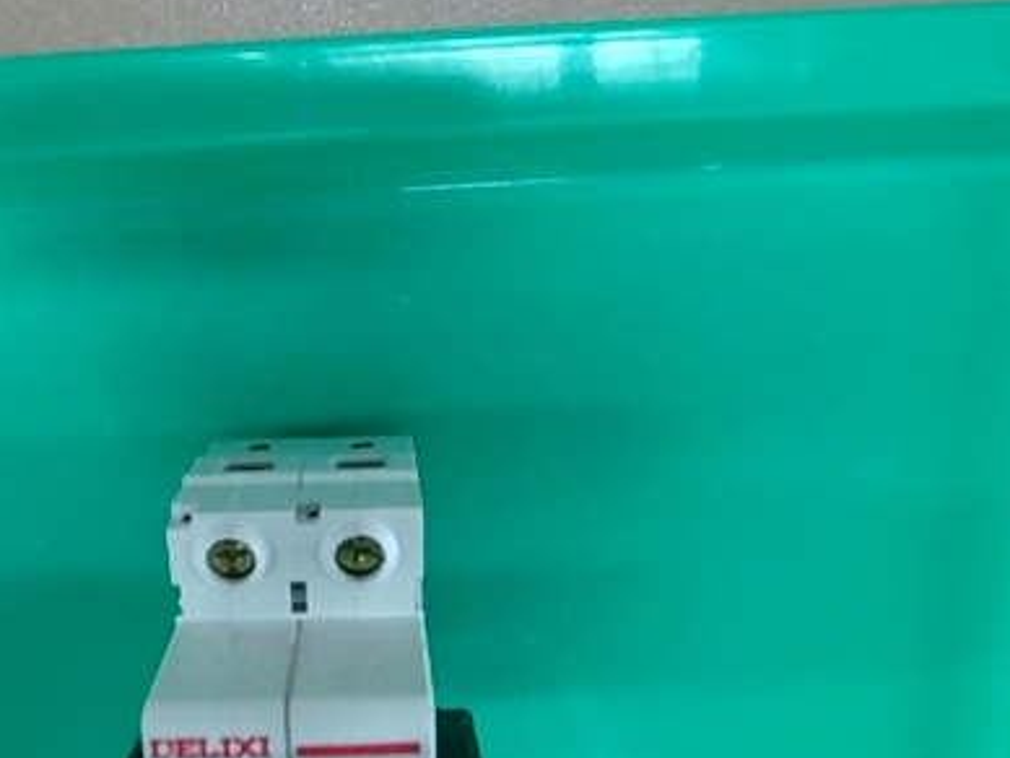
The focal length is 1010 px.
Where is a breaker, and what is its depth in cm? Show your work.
Pixel: (292, 746)
Edge pixels: (142, 732), (435, 714)
Apparent span = √((435 - 142)² + (732 - 714)²) = 294 px
Physical span ≈ 3.7 cm
Distance from the camera = focal length · physical span / apparent span = 1010 · 3.7 / 294 = 12.7 cm
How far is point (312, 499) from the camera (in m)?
0.149
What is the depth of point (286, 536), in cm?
14.4
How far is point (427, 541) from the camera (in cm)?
19.5
